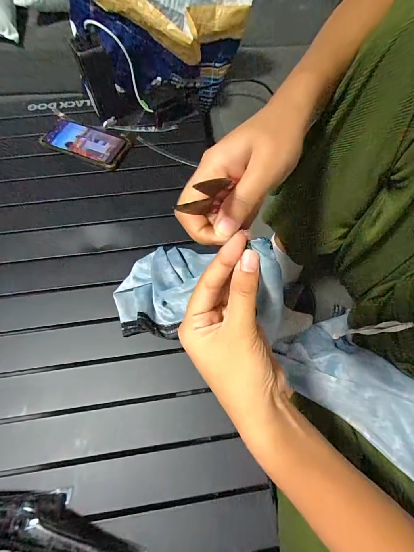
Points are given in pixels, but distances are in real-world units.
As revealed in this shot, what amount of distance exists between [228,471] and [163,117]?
62.9 cm

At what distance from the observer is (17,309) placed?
417 mm

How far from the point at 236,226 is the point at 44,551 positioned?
37.5 centimetres

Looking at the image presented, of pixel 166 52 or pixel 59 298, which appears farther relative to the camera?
pixel 166 52

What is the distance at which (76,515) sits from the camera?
31.3 centimetres

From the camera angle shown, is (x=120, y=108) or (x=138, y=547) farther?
(x=120, y=108)

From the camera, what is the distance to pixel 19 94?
89.7 centimetres

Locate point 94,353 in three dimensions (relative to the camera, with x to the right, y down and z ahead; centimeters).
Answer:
(-16.0, 11.1, 39.3)

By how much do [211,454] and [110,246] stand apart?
0.343m

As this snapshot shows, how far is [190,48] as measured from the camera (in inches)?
19.68

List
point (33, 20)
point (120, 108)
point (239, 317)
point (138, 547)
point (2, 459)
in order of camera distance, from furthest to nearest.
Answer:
point (33, 20)
point (120, 108)
point (2, 459)
point (138, 547)
point (239, 317)

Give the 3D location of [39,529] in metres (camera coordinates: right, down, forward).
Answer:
(-0.177, 0.269, 0.292)

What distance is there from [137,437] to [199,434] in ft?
0.257

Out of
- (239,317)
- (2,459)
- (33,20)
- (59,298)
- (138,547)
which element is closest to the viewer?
(239,317)

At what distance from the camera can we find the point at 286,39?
1048 millimetres

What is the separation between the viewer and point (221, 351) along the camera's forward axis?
181 mm

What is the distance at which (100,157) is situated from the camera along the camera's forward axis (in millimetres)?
529

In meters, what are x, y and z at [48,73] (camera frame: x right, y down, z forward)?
(-0.482, -0.613, 0.837)

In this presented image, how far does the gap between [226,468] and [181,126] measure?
616 mm

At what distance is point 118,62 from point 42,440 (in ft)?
2.263

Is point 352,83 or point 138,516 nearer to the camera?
point 352,83

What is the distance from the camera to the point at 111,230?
47.4 cm

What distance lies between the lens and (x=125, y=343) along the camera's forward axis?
1.309ft
